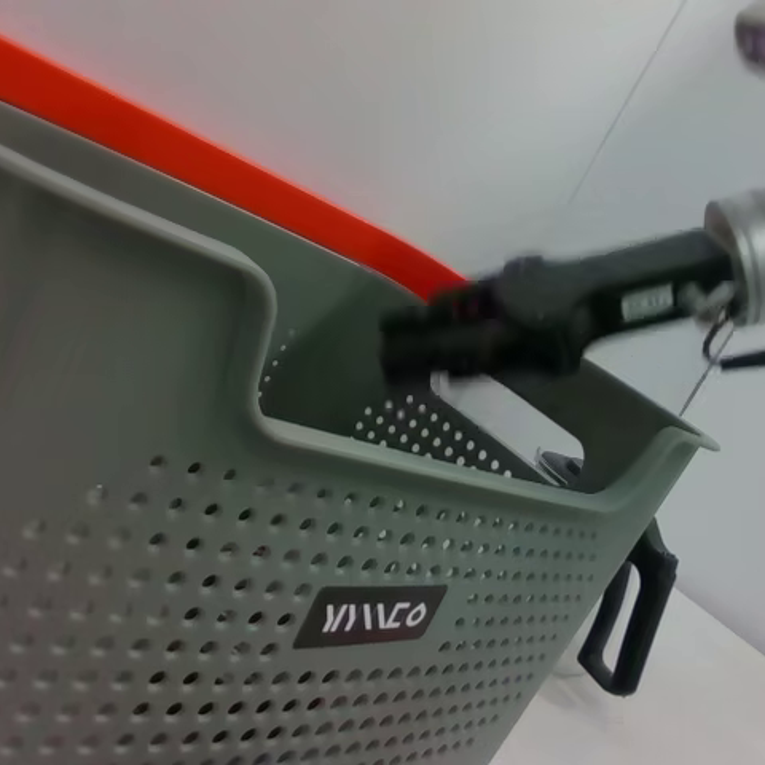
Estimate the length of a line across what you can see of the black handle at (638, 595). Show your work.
Physical size ~ 9.4 cm
Opposite edges: (602, 686), (662, 538)
Size in the image = sqrt((662 - 602)**2 + (686 - 538)**2) = 160 px
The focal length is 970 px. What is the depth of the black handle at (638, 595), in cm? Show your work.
Depth = focal length * physical size / size in the image = 970 * 9.4 / 160 = 57.0 cm
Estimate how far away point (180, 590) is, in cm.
24.2
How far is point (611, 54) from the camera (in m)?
0.65
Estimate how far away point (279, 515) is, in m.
0.25
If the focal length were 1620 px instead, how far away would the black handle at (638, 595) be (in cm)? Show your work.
Depth = focal length * physical size / size in the image = 1620 * 9.4 / 160 = 95.2 cm
